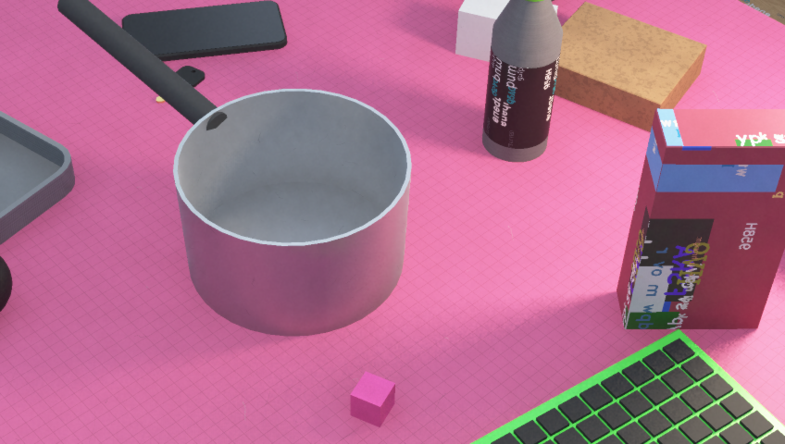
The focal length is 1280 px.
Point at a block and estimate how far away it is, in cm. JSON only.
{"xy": [372, 399], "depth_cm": 85.4}
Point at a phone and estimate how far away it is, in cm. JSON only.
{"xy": [208, 30], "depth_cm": 117.5}
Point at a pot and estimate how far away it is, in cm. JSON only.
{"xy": [279, 195], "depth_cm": 102.3}
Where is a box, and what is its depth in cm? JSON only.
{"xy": [705, 221], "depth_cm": 85.9}
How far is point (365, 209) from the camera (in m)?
1.014
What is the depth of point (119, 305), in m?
0.939
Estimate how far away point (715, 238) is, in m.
0.870
